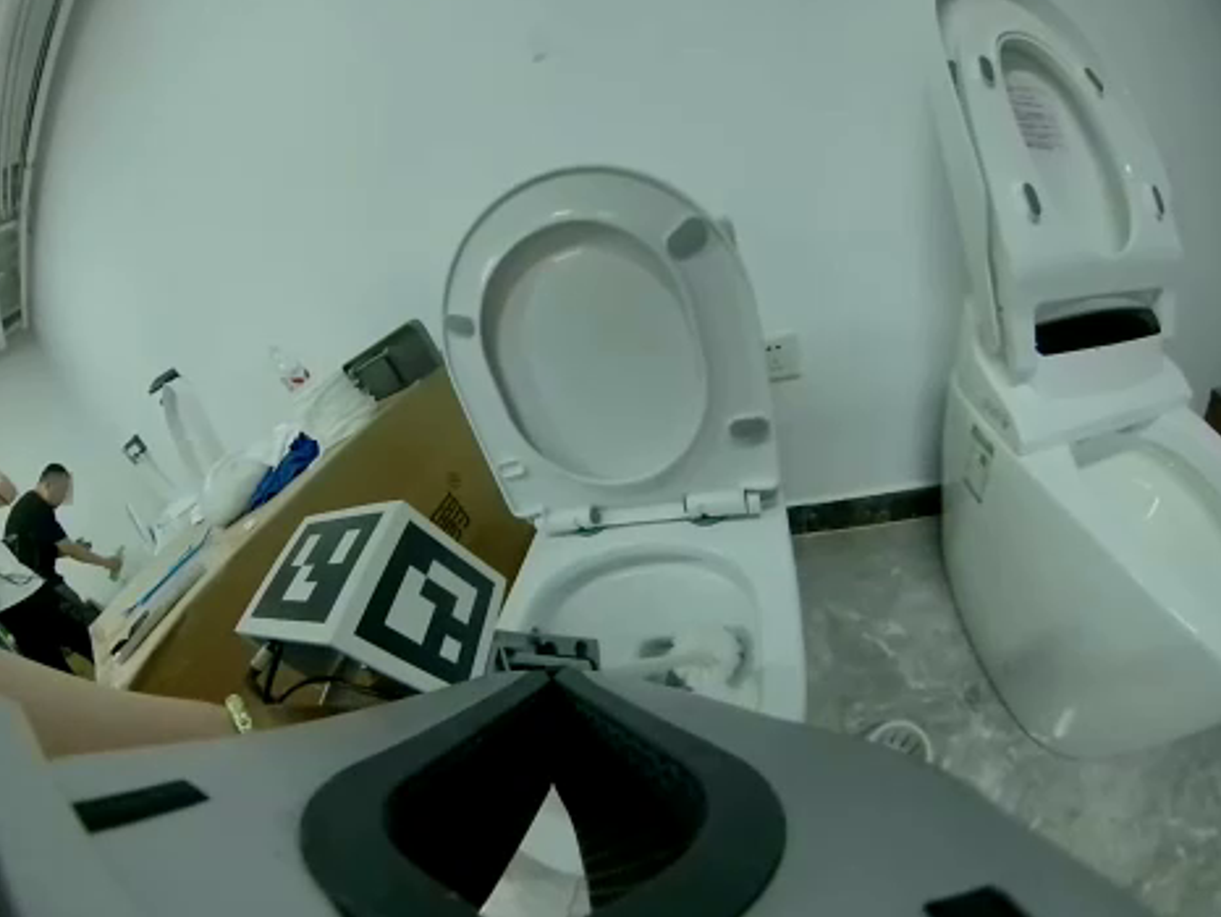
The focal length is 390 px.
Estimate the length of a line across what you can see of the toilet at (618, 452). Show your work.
Real size ≈ 34.5 cm
Edge pixels: (496, 471), (774, 430)
Apparent size = sqrt((774 - 496)^2 + (471 - 430)^2) = 281 px
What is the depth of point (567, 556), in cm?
54.5
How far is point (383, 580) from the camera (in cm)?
13.0
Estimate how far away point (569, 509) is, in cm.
54.1
